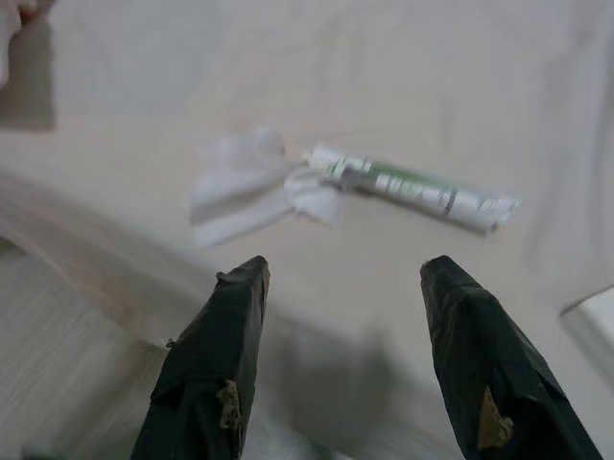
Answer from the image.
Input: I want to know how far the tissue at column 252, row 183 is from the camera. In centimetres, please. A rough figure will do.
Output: Roughly 29 cm.
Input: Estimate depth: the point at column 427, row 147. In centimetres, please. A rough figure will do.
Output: The point at column 427, row 147 sits about 30 cm away.
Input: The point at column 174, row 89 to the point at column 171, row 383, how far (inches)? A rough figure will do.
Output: Close to 13 in.
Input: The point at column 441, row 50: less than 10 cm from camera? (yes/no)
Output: No
